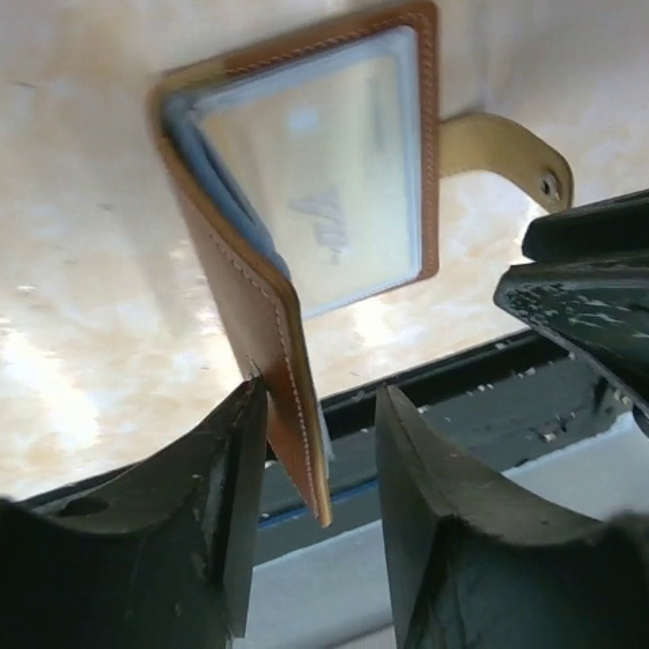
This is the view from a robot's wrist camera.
How far away from the fingertips is the brown card holder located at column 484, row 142 (centimetres)? Roughly is fine. Answer: 10 centimetres
